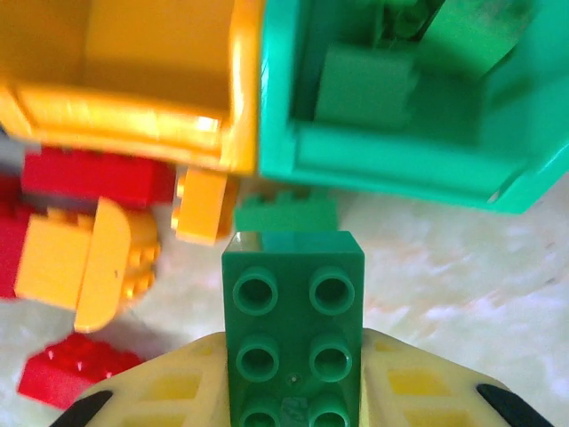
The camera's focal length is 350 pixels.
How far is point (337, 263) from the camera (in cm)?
7.5
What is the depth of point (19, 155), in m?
0.197
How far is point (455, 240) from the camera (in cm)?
18.5
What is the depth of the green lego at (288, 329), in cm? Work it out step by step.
Physical size ≈ 3.0 cm
Edges: (226, 329), (362, 329)
Size in pixels = 362 − 226 = 136 px
Distance = focal length × physical size ÷ size in pixels = 350 × 3.0 ÷ 136 = 7.7 cm
